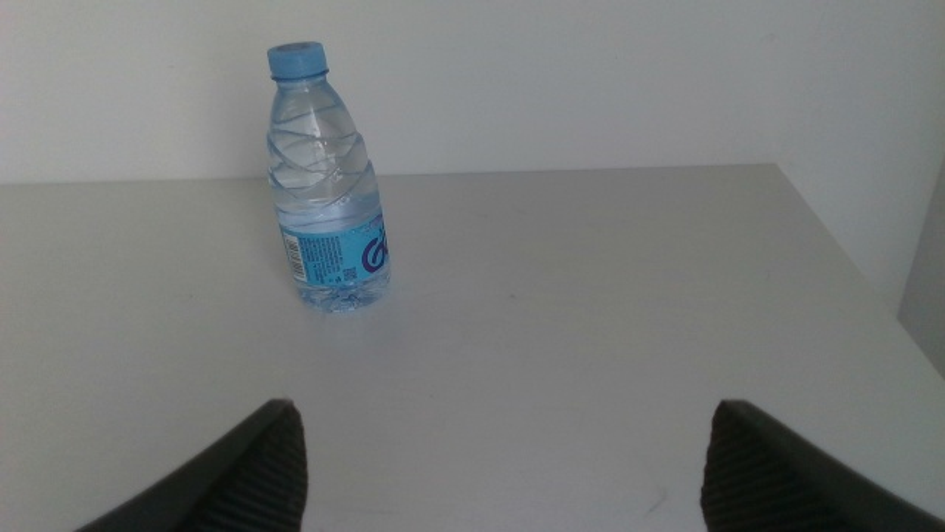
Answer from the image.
Prompt: Which direction, right or left, in the camera's frame, would you tell someone to slide the gripper so it sits level with the bottle at (322,182) side to side?
[A] left
[B] right
Response: A

Prompt: If the photo were rotated a quarter turn clockwise, would the bottle at (322,182) end up nearer the top or bottom?
[A] bottom
[B] top
Response: B

